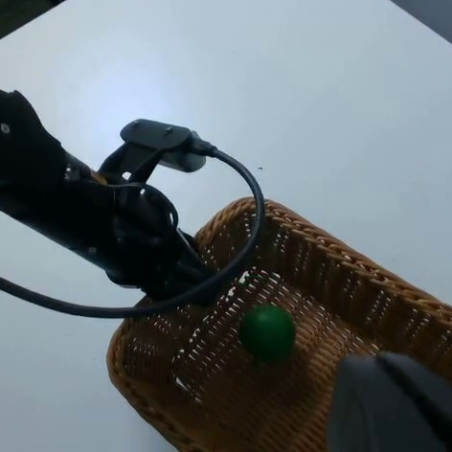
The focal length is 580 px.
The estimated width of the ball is 1.8 inches.
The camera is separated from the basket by 18.6 inches.
